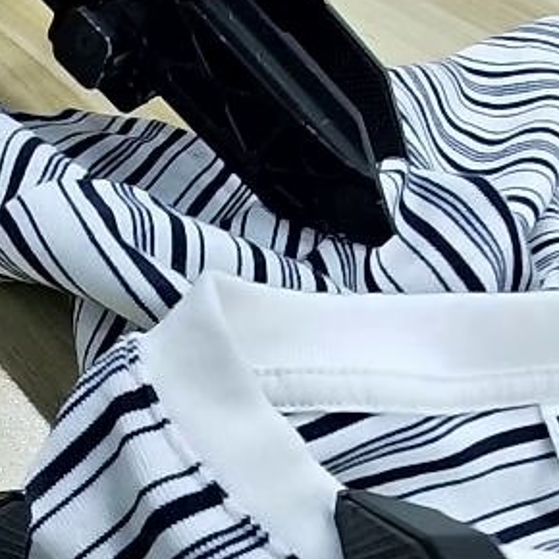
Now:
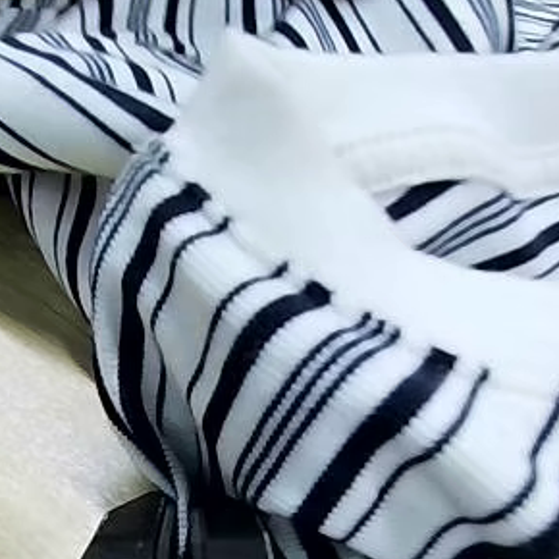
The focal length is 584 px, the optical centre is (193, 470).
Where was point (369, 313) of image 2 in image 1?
moved
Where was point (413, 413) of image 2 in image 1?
moved
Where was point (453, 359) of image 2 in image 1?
moved
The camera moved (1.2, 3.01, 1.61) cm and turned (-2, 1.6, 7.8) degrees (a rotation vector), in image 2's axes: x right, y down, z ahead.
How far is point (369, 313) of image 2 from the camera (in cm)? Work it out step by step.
Match in image 1: it moved, so can't triangulate
Depth by eye ≈ 7.7 cm
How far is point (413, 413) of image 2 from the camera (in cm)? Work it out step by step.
Match in image 1: it moved, so can't triangulate
Depth by eye ≈ 7.2 cm
